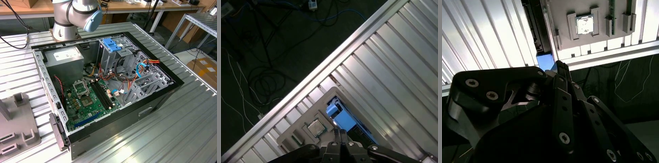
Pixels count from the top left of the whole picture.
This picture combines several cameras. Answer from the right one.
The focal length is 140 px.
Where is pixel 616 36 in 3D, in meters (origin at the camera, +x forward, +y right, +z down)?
(0.312, 0.150, -0.101)

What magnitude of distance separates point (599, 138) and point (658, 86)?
1.801 meters

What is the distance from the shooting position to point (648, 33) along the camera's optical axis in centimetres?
31.3

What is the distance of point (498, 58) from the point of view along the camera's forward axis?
1.147ft

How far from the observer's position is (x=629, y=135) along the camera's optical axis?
0.307 feet

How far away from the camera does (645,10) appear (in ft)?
0.942

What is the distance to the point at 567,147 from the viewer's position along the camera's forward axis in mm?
62

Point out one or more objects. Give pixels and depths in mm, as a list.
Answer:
- grey moulded holder plate (561, 17): 285 mm
- small square silver processor chip (584, 24): 284 mm

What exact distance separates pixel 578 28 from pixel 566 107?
0.242m

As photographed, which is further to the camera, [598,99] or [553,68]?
[553,68]

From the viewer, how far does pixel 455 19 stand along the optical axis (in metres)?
0.299

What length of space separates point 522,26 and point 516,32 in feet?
0.074

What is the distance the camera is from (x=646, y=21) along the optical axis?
0.983 ft

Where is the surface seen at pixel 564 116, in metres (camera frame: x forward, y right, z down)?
(0.078, 0.007, 0.019)

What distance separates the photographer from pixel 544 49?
0.173 m

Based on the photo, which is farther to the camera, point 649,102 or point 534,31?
point 649,102

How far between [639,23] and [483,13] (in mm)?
339

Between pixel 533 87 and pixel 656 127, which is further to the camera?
pixel 656 127
